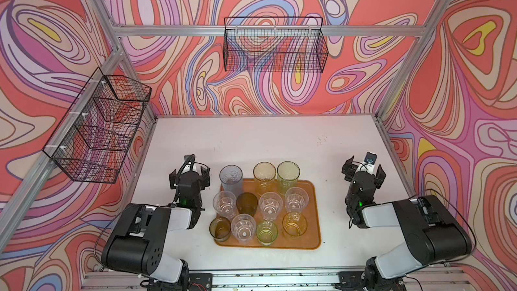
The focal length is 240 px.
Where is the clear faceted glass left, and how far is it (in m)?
(224, 204), 0.913 m
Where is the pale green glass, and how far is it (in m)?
(267, 233), 0.855 m
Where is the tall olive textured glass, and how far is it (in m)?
(247, 202), 0.853 m
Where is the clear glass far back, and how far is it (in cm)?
(296, 199), 91.6 cm
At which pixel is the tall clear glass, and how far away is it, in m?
(271, 205), 0.914 m
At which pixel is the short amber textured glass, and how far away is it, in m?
(220, 227), 0.855 m
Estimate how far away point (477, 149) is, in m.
0.715
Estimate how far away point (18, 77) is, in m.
0.560
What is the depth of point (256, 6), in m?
0.869
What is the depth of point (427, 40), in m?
0.927
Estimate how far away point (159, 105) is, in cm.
120.8
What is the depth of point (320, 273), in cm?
78.6
